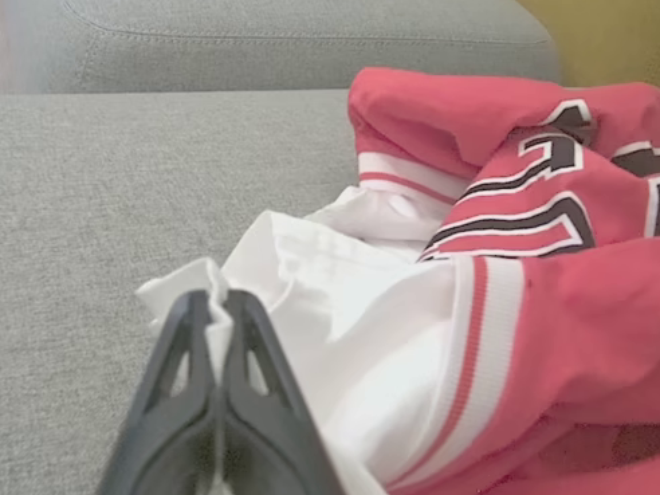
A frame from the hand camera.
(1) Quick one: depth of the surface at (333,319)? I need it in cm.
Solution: 14.3 centimeters
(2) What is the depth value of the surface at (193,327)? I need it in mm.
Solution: 93 millimeters
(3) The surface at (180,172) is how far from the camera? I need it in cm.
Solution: 29.0 centimeters
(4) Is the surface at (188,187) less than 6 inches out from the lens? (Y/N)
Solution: N
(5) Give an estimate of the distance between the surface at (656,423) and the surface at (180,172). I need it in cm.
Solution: 20.1 centimeters
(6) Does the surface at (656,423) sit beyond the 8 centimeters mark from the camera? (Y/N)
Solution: Y
